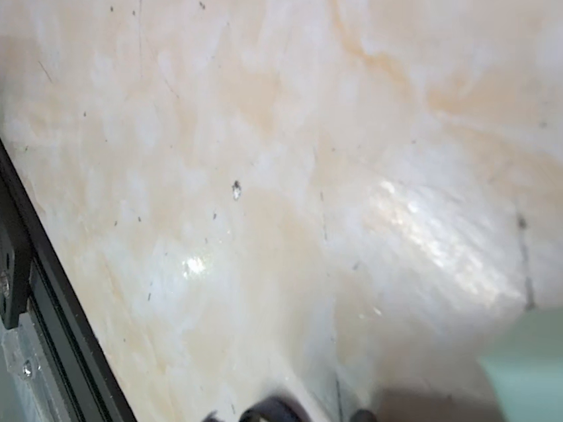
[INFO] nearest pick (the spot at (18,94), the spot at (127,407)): spot at (127,407)
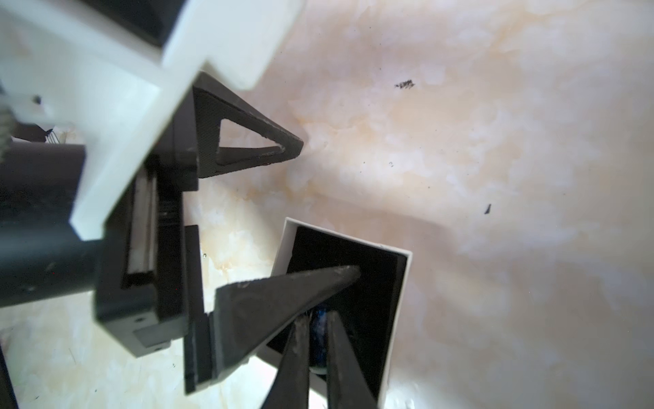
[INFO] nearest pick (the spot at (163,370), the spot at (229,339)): spot at (229,339)
